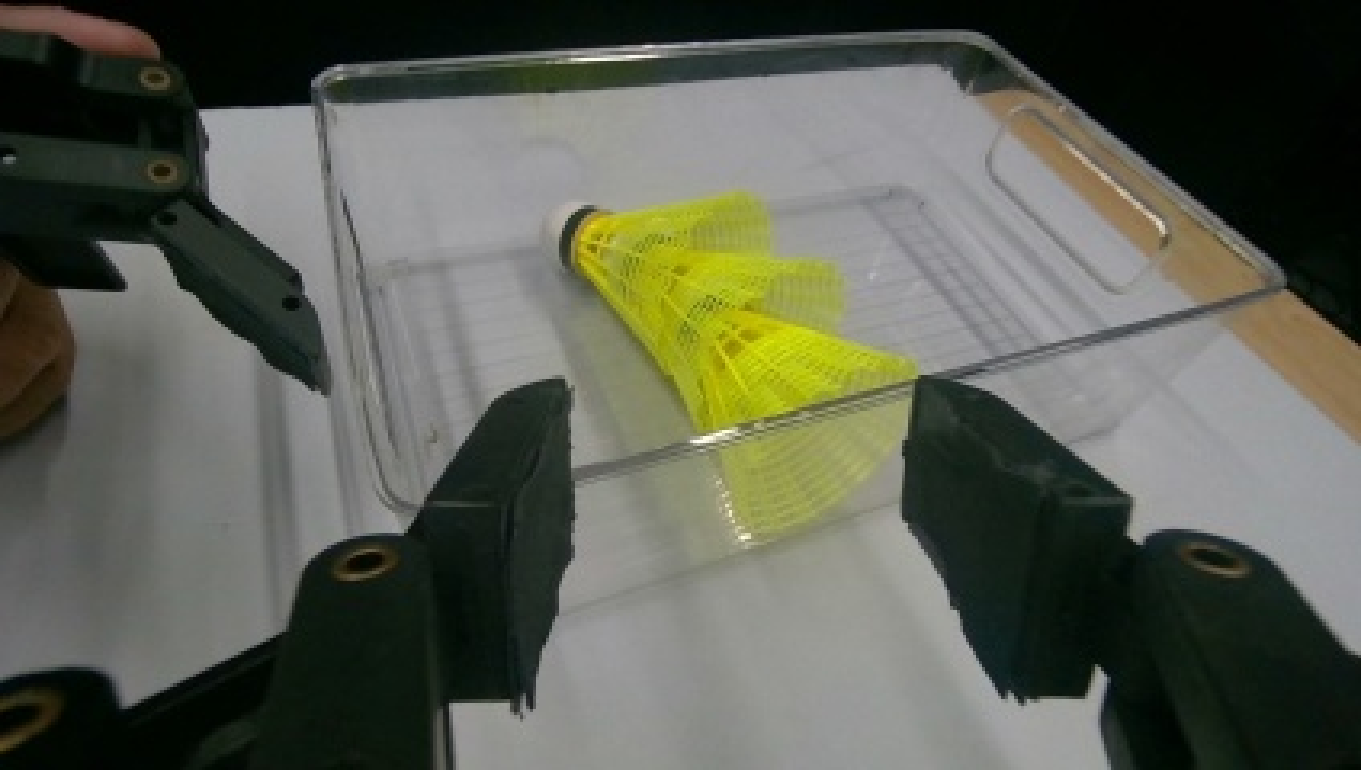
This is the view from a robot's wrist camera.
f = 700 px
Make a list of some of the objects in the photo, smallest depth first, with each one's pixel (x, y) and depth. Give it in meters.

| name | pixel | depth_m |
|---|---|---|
| yellow shuttlecock | [755, 367] | 0.199 |
| clear plastic bin | [987, 232] | 0.334 |

